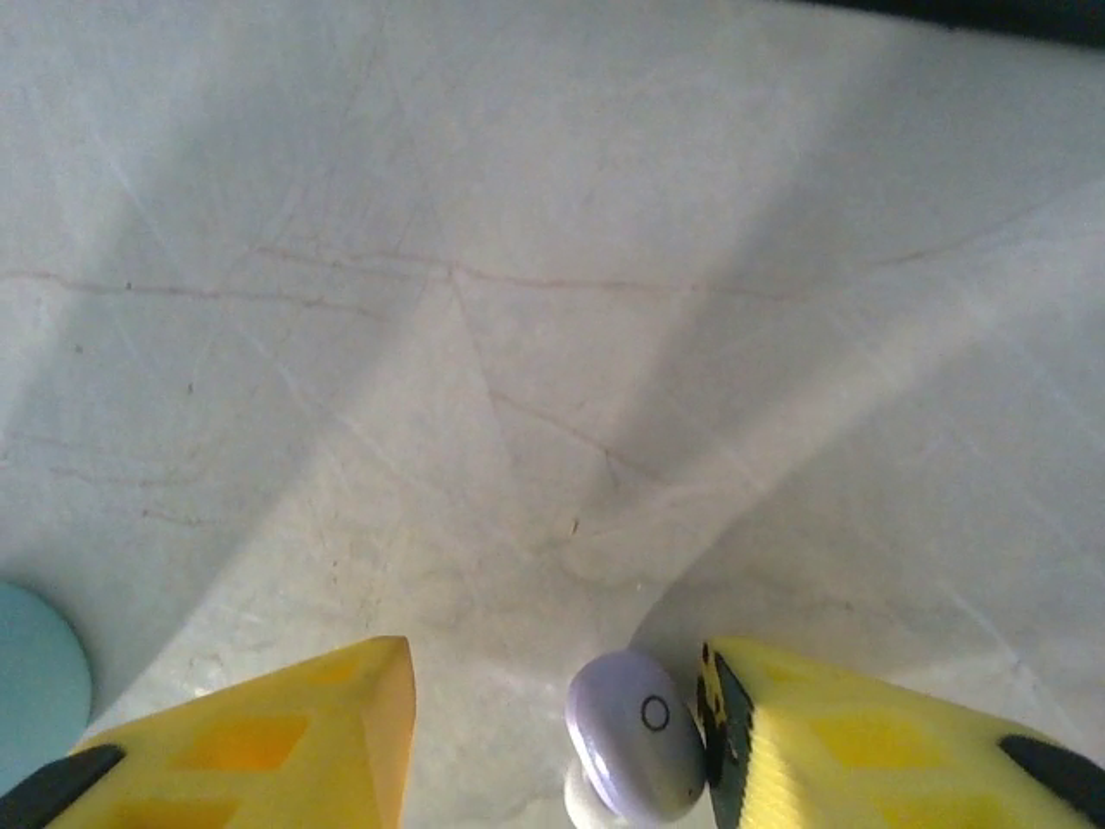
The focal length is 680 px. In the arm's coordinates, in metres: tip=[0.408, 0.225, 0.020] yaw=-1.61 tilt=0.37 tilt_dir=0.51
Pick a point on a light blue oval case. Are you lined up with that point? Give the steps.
Light blue oval case: pixel (44, 665)
Where the gripper would land: (562, 655)
Offset right in the picture ~ -0.084 m
Offset up in the picture ~ -0.006 m
Picture right, in the arm's axes = (cos(yaw), sin(yaw)) = (cos(-1.61), sin(-1.61)) = (-0.039, -0.999)
Picture up, in the arm's axes = (-sin(yaw), cos(yaw)) = (0.999, -0.039)
Move = offset right * picture right + offset up * picture up = -0.084 * (-0.039, -0.999) + (-0.006) * (0.999, -0.039) = (-0.003, 0.084) m
New position = tip + move = (0.408, 0.225) + (-0.003, 0.084) = (0.405, 0.309) m
Length of the move = sqrt((-0.003)**2 + 0.084**2) = 0.084 m
Lined up (within 0.02 m)? 0.084 >= 0.02, so no
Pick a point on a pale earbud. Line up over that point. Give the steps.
Pale earbud: pixel (631, 726)
Where the gripper would land: (562, 655)
Offset right in the picture ~ 0.010 m
Offset up in the picture ~ -0.003 m
Picture right, in the arm's axes = (cos(yaw), sin(yaw)) = (cos(-1.61), sin(-1.61)) = (-0.039, -0.999)
Picture up, in the arm's axes = (-sin(yaw), cos(yaw)) = (0.999, -0.039)
Move = offset right * picture right + offset up * picture up = 0.010 * (-0.039, -0.999) + (-0.003) * (0.999, -0.039) = (-0.003, -0.010) m
New position = tip + move = (0.408, 0.225) + (-0.003, -0.010) = (0.405, 0.215) m
Length of the move = sqrt((-0.003)**2 + (-0.010)**2) = 0.010 m
Already lined up (within 0.02 m)? 0.010 < 0.02, so yes
